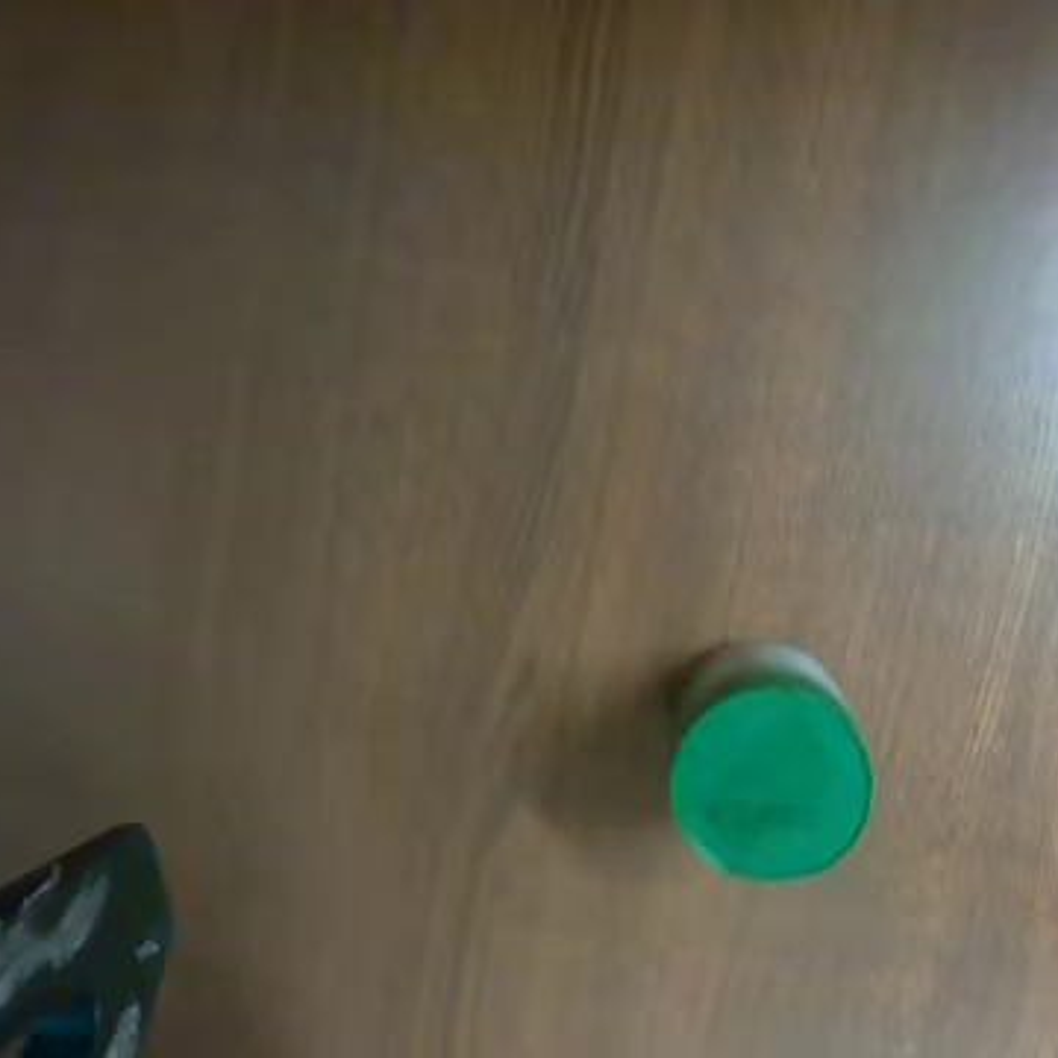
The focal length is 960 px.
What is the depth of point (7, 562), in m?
0.40
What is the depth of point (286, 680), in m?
0.40
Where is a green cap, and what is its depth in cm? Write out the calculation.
Position in the image: (771, 780)
Edge pixels: (671, 781), (871, 781)
Span in pixels = 871 - 671 = 200 px
True span ≈ 6.4 cm
Depth = focal length × true span / span in pixels = 960 × 6.4 / 200 = 30.7 cm
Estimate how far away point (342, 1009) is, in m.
0.41
